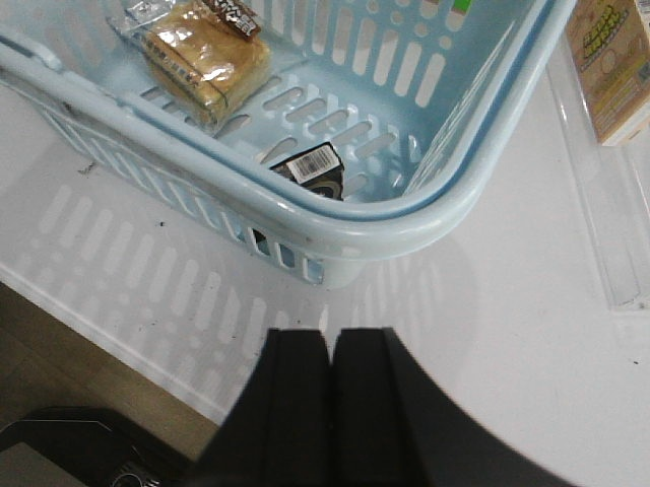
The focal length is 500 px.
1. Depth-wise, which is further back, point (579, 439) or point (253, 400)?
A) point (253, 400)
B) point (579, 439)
B
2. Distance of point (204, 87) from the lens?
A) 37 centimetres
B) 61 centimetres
A
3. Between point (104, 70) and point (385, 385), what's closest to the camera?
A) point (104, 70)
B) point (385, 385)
B
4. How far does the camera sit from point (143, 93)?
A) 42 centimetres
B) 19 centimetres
A
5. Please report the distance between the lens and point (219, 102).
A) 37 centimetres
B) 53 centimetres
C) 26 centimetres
A
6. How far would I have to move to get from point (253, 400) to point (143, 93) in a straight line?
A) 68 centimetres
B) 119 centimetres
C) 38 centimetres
C
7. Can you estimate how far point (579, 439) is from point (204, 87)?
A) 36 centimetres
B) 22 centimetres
A
